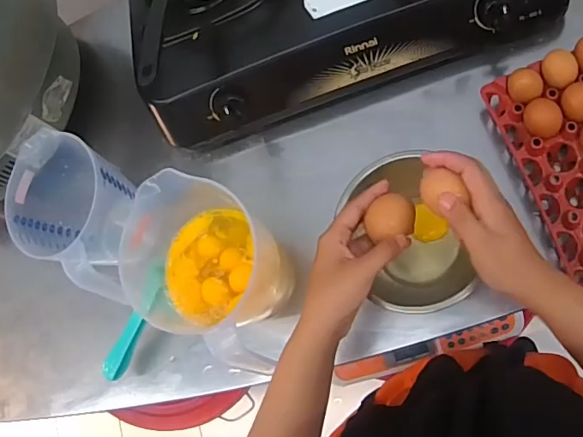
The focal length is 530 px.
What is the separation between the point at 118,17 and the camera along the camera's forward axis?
2.727ft

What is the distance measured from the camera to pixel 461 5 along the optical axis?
1.940 feet

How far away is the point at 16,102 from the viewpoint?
2.213ft

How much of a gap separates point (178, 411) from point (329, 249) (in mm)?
617

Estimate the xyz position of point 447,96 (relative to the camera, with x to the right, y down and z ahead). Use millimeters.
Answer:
(262, -203, 844)

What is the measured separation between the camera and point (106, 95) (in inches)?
35.32

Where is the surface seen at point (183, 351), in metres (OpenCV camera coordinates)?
(-0.141, 0.174, 0.661)

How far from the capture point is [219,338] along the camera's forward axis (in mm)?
478

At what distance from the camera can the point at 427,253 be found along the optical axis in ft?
2.076

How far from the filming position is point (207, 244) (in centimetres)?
57.6

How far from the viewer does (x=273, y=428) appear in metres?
0.435

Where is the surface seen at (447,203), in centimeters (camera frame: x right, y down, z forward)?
(13.0, -1.2, 42.4)

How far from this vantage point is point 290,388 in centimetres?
43.9
